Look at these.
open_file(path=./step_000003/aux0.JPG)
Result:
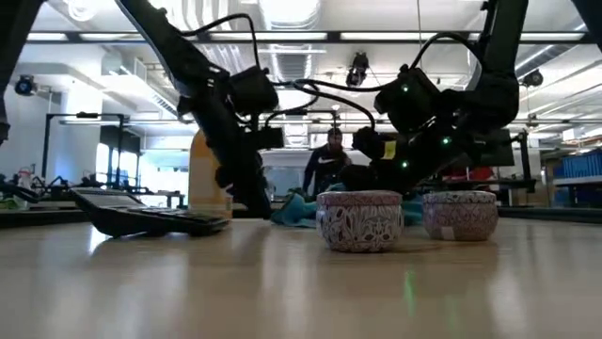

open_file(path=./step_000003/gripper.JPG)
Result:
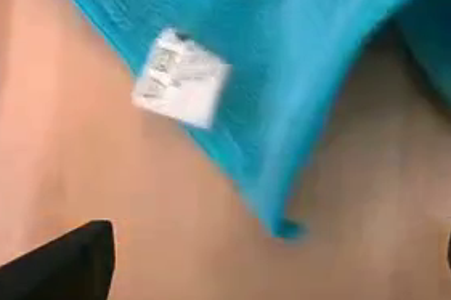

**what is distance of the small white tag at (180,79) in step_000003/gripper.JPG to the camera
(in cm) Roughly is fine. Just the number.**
13

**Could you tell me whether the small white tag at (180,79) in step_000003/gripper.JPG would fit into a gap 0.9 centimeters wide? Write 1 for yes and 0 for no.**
0

